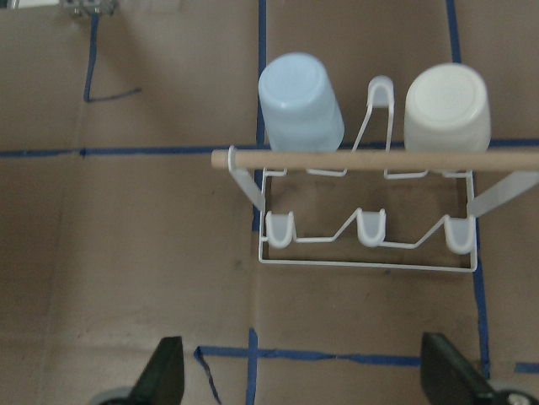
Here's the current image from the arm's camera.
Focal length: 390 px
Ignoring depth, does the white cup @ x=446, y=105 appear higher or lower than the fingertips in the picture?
Higher.
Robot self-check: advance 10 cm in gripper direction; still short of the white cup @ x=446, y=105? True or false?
True.
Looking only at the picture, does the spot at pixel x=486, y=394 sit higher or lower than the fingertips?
Lower.
